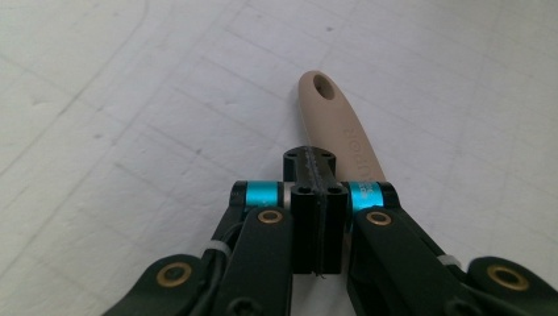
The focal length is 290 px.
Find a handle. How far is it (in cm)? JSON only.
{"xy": [336, 133], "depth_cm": 9.6}
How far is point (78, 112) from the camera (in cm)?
11.4
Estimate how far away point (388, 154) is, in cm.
12.0
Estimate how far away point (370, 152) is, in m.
0.10
